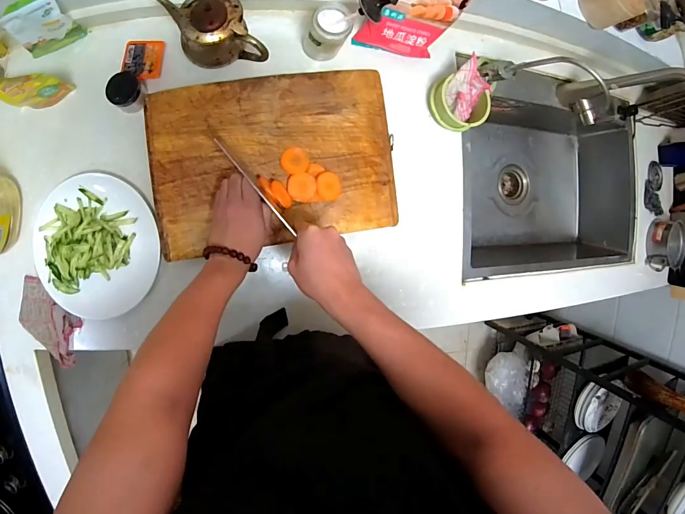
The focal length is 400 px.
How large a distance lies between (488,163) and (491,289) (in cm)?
37.2

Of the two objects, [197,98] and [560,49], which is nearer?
[197,98]

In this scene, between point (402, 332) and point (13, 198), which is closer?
point (402, 332)

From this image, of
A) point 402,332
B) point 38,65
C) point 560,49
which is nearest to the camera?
point 402,332

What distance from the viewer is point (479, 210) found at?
966 mm

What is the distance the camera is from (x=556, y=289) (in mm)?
810

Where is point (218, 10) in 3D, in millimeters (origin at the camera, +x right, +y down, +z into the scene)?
(-164, -333, 438)

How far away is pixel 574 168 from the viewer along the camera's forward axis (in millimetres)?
1034

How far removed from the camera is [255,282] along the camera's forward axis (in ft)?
2.227

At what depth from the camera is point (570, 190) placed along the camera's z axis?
1.032 m

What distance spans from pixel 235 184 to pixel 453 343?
4.517 feet

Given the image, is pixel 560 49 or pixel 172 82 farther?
pixel 560 49

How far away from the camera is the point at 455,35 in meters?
0.655

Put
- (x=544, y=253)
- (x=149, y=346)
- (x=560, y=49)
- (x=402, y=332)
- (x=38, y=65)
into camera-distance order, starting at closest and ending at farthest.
(x=149, y=346), (x=402, y=332), (x=38, y=65), (x=560, y=49), (x=544, y=253)

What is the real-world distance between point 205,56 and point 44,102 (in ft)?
0.974

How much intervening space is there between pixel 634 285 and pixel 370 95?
878 millimetres

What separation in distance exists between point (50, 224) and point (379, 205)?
0.567 metres

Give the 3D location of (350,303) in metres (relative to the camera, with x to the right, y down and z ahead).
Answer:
(0.009, 0.053, 0.452)

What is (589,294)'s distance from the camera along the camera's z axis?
837 millimetres

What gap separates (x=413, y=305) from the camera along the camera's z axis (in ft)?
2.384

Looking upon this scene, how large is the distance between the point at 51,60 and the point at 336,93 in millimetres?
522

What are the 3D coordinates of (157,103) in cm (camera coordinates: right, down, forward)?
(-28.9, -24.2, 53.8)

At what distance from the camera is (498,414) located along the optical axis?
1.105 ft
